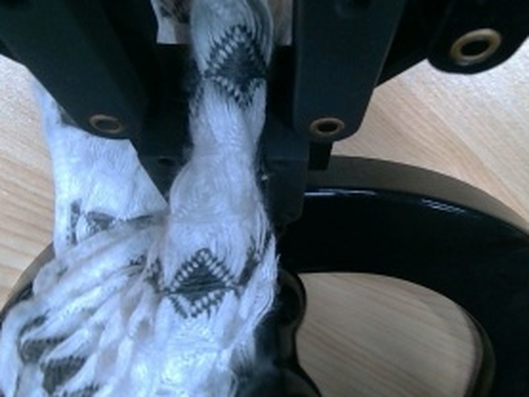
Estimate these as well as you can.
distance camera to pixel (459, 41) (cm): 5.7
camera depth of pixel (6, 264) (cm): 14.9
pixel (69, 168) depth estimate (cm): 9.9
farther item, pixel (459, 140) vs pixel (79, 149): pixel (459, 140)
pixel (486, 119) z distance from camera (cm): 13.0
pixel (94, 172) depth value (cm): 9.9
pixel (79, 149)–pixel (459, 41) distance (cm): 8.2
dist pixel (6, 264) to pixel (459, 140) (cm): 16.2
